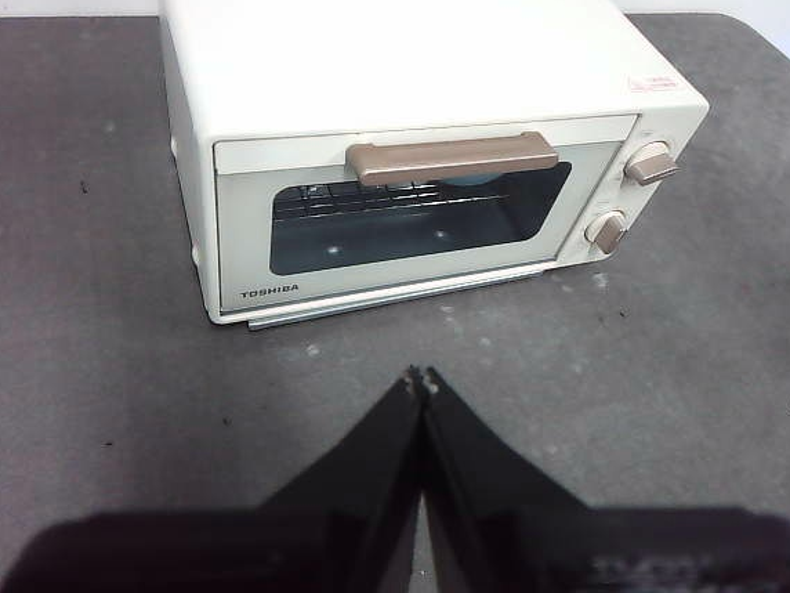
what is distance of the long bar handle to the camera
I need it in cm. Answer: 38.1 centimetres
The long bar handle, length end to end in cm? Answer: 13.8 centimetres
